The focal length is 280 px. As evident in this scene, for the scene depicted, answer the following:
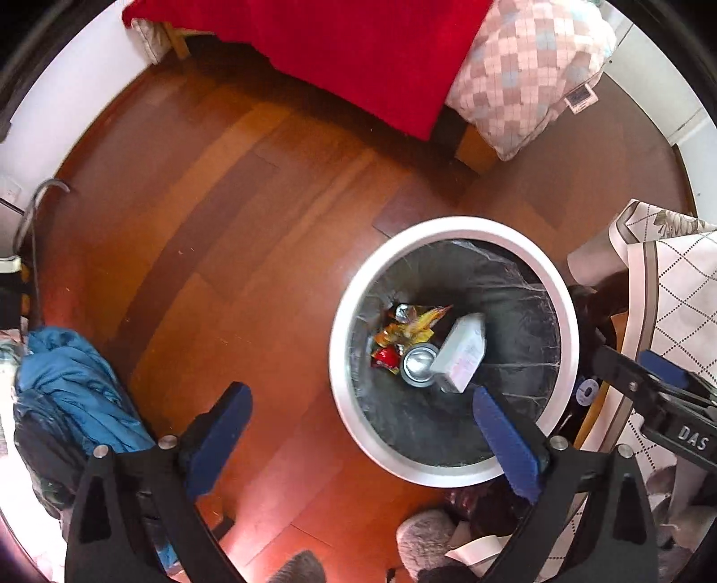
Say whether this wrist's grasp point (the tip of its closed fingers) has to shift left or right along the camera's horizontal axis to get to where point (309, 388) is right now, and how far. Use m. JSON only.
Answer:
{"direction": "left", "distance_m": 0.091}

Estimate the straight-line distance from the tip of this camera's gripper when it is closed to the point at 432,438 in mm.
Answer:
190

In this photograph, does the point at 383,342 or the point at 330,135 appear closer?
the point at 383,342

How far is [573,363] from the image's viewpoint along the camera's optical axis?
0.209 metres

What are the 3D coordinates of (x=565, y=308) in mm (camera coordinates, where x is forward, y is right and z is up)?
(216, 201, -4)

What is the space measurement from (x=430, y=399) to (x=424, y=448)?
0.401 ft

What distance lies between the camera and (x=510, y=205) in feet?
1.746

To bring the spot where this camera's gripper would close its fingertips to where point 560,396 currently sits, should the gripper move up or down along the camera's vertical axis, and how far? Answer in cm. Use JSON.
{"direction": "down", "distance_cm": 5.5}

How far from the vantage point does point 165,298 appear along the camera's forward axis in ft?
1.586

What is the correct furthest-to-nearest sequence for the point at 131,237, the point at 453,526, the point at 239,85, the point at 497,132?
the point at 239,85 → the point at 131,237 → the point at 453,526 → the point at 497,132

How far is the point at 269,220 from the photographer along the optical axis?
1.683 feet

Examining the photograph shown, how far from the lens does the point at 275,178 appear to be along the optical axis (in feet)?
1.734

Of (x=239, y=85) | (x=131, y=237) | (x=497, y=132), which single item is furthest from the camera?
(x=239, y=85)

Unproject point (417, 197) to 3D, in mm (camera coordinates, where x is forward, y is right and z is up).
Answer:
(527, 114, 219)

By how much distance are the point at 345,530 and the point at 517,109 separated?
2.596 ft

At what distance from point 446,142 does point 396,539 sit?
2.882 ft

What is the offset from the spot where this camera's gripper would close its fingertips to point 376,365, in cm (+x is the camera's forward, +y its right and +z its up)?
(28.4, 2.3, -5.7)

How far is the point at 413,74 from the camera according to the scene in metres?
0.332

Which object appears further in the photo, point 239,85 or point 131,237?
point 239,85

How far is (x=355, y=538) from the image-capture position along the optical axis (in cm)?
41.7

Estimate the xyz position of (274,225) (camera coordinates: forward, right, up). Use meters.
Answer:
(0.512, -0.172, 0.158)

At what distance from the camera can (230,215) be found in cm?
51.4

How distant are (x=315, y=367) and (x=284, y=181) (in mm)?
384

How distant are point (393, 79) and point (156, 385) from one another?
30.05 inches

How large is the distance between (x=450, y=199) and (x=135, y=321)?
0.755m

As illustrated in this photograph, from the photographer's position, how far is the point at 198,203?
20.39 inches

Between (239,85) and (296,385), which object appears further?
(239,85)
